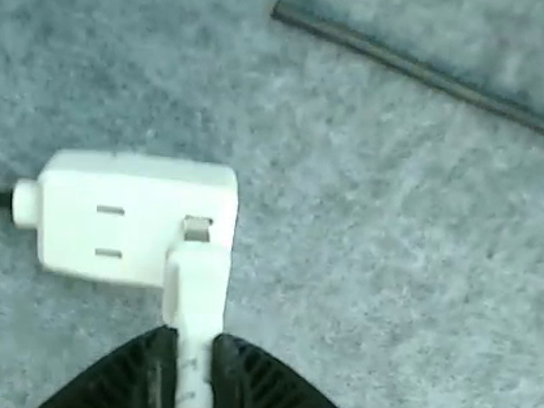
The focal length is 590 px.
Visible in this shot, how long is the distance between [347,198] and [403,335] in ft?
0.17

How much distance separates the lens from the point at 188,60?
14.2 centimetres

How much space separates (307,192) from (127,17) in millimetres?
63

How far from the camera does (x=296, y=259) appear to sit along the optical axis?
0.17 metres

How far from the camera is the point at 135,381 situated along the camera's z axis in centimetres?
10.4

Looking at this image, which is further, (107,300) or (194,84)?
(107,300)

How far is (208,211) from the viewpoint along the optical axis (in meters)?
0.14

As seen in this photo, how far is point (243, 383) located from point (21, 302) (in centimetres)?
9.3

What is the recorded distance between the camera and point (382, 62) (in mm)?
144

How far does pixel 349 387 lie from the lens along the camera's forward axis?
19.2 cm

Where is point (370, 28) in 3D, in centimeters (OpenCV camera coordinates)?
(2.3, -4.1, 14.1)

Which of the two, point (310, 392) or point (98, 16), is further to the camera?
point (98, 16)

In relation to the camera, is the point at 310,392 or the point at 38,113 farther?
the point at 38,113

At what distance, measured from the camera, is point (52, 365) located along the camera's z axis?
0.594 feet

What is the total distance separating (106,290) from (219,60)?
7.5cm

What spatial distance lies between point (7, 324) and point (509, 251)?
0.15 metres

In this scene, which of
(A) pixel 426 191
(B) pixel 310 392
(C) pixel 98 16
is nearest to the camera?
(B) pixel 310 392

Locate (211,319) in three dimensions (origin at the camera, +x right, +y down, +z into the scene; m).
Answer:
(-0.013, 0.026, 0.128)

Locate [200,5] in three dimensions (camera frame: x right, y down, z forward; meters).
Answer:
(-0.016, -0.045, 0.137)

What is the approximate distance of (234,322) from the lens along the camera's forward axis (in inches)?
7.01

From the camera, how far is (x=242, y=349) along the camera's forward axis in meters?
0.12

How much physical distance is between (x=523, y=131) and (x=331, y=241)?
0.06 m

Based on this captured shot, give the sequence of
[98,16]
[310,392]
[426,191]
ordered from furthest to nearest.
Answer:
[426,191] > [98,16] > [310,392]
